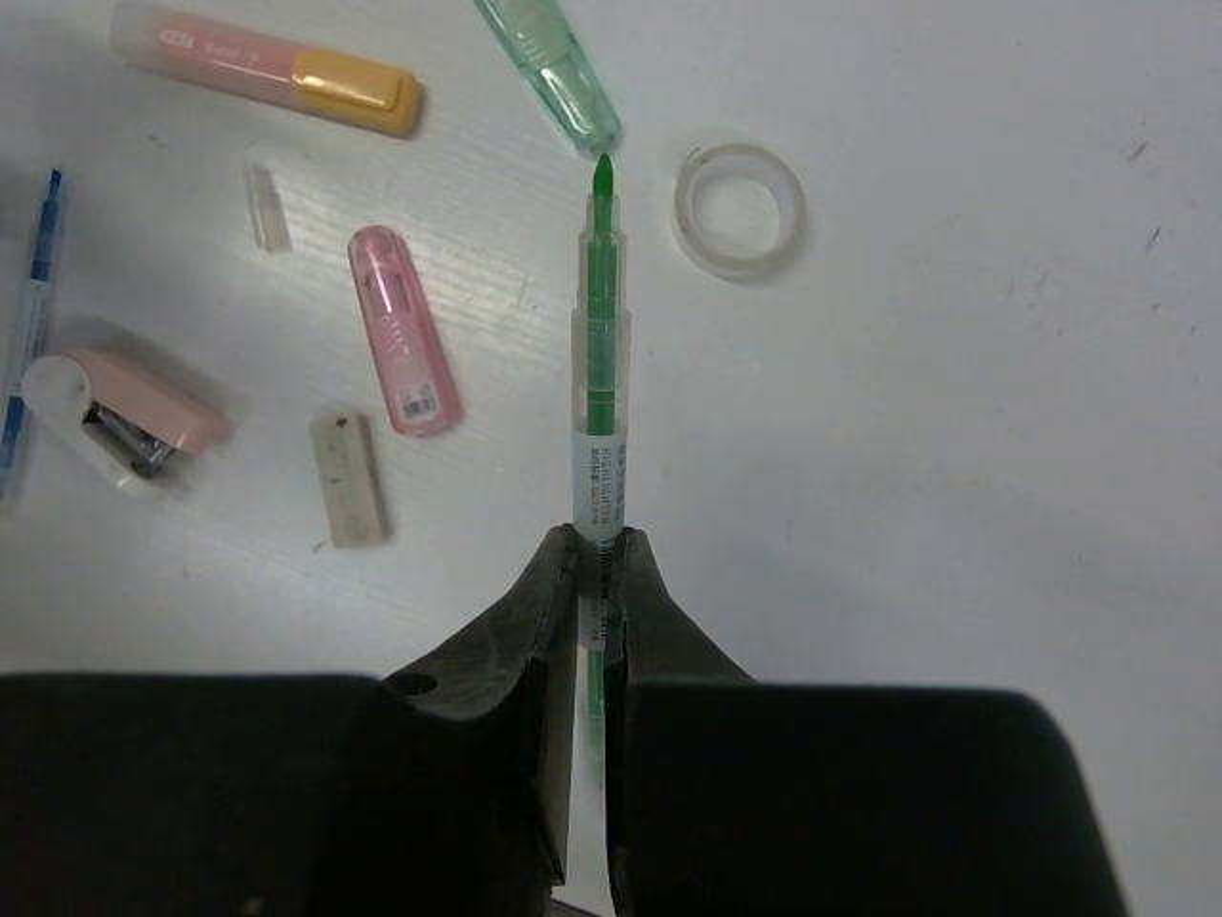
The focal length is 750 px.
1. Tell which is farther away: the green pen at <600, 319> or the thin blue pen at <41, 285>.
the thin blue pen
2. In the real world, how wide is the pink-orange highlighter at <409, 358>?
2.6cm
3. need distance the thin blue pen at <41, 285> to the orange highlighter at <180, 46>
11.1cm
4. Based on this photo, what's the distance between the green pen at <600, 319> and the pink-orange highlighter at <409, 358>?
19.5cm
